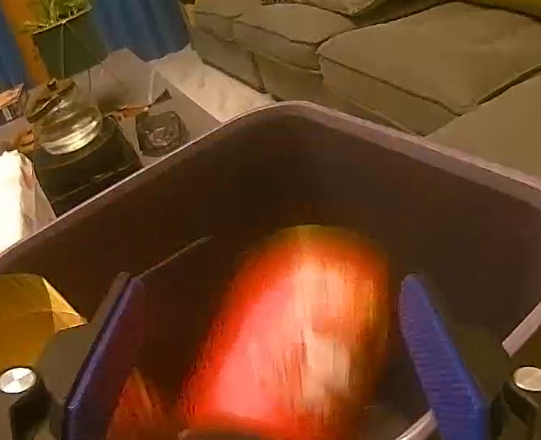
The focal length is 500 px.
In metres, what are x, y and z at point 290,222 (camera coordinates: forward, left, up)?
(0.324, -0.013, -0.001)

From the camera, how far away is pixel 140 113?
1200 millimetres

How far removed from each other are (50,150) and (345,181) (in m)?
0.79

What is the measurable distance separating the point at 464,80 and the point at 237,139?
0.84 metres

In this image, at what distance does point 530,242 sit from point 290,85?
1657 millimetres

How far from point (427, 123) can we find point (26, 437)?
1.10 meters

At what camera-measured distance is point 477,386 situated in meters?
0.08

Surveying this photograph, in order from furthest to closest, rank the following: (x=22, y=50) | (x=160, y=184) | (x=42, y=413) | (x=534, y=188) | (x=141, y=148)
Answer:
(x=22, y=50) > (x=141, y=148) > (x=160, y=184) > (x=534, y=188) > (x=42, y=413)

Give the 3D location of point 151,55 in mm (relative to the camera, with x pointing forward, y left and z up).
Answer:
(3096, 796, 1081)

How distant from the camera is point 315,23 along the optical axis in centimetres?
151.6

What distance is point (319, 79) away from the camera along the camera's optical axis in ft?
4.90

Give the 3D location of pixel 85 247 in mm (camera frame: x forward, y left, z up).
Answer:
(282, 110, -18)

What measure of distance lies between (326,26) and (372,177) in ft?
4.42

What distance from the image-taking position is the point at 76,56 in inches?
45.74

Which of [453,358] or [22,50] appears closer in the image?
[453,358]

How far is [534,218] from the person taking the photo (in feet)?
0.52

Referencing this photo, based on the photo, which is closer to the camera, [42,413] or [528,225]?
[42,413]

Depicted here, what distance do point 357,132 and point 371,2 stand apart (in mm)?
1373

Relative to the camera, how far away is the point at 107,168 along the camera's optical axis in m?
0.92

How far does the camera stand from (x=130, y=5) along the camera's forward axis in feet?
9.50

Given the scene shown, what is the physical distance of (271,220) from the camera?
32.4 centimetres

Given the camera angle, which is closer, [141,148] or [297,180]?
[297,180]

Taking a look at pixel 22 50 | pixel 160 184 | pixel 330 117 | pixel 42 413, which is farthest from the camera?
pixel 22 50
